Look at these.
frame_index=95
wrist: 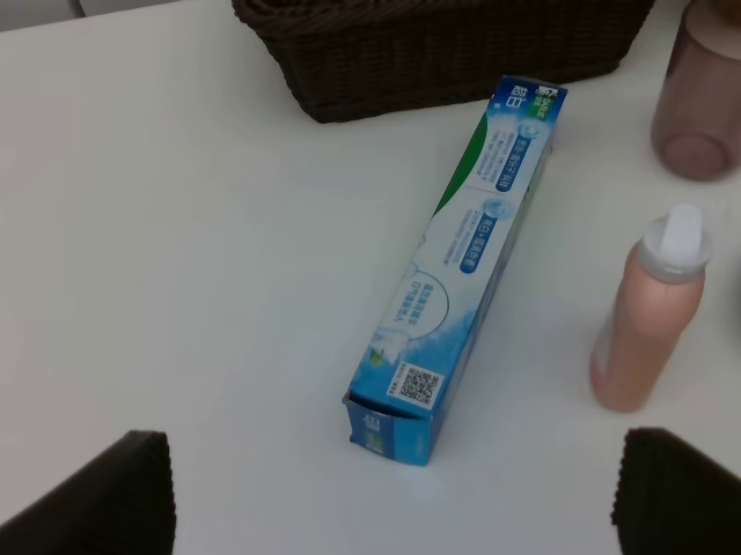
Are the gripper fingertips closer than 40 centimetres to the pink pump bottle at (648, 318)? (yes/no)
Yes.
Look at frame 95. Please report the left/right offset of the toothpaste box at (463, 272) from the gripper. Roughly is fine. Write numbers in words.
Right by four centimetres.
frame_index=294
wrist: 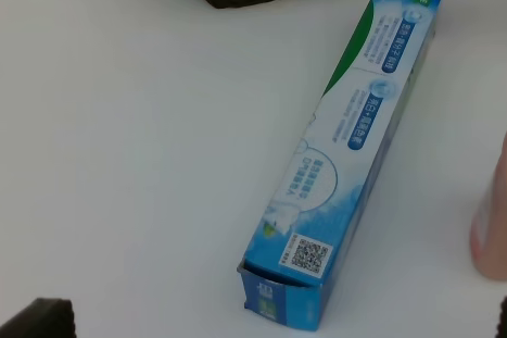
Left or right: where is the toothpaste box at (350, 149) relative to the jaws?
Right.
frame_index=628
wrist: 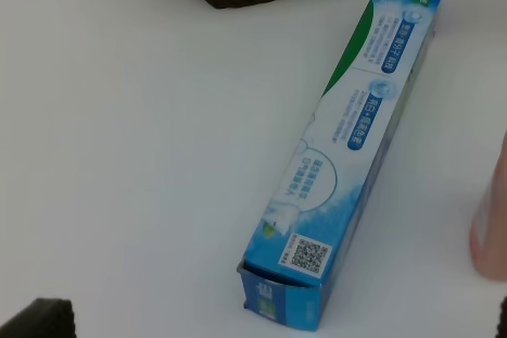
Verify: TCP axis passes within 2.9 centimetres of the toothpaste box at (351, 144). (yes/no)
No.
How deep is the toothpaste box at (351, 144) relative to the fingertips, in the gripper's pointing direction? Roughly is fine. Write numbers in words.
Twenty-two centimetres.
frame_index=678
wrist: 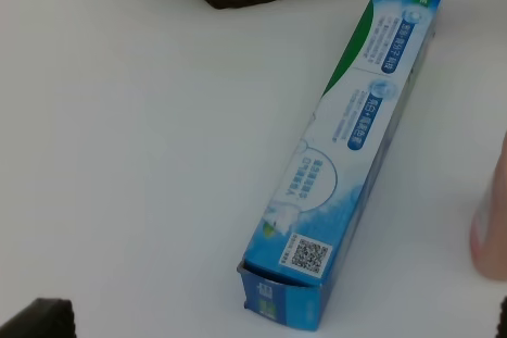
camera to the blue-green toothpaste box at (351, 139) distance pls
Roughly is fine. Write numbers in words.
Thirty-five centimetres.
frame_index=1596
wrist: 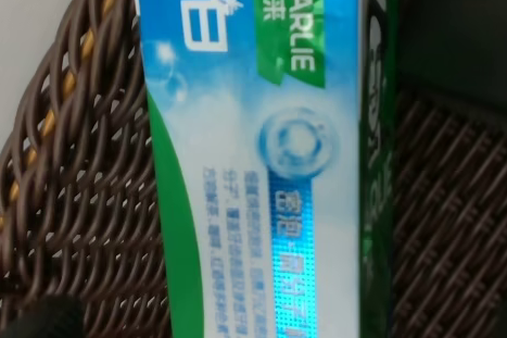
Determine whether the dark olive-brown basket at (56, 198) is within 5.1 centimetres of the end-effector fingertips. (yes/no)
No.
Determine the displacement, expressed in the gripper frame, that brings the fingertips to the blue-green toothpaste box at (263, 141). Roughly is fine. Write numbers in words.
Left by zero centimetres; up by three centimetres; forward by one centimetre.
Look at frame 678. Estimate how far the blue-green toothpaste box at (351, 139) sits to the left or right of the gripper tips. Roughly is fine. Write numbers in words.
Right by four centimetres.
